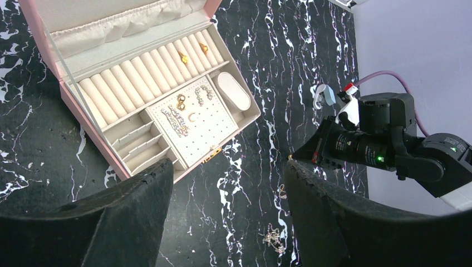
Report fingertip-to-box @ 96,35 range.
Options: 31.8 cm | 20.9 cm
Answer: 20.9 cm
How much space is there between your fingertips and the sparkly strip earring @ 176,114?
Options: 19.9 cm | 8.1 cm | 12.7 cm
Answer: 19.9 cm
